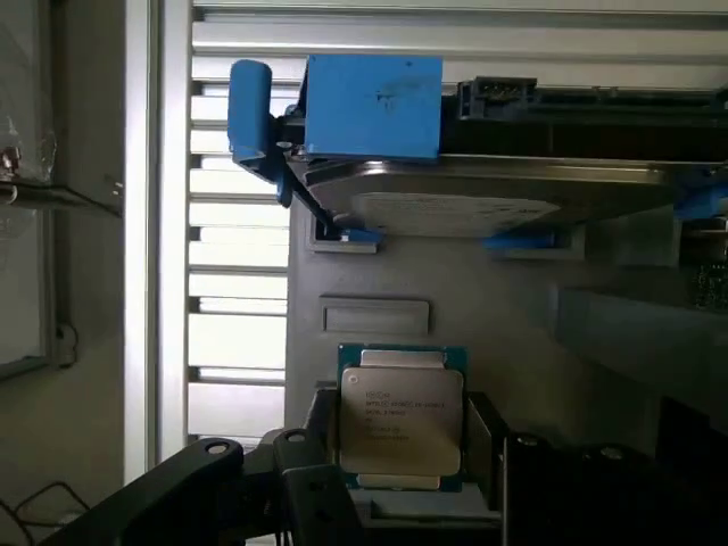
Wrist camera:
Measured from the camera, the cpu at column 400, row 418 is 140 millimetres away.
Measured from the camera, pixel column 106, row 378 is 1108 millimetres away.
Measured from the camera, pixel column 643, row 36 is 235 millimetres away.
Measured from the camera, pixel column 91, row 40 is 1049 millimetres away.
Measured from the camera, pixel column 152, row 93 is 249 millimetres away.
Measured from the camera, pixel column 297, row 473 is 85 millimetres away.
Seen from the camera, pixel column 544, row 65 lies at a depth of 238 millimetres.
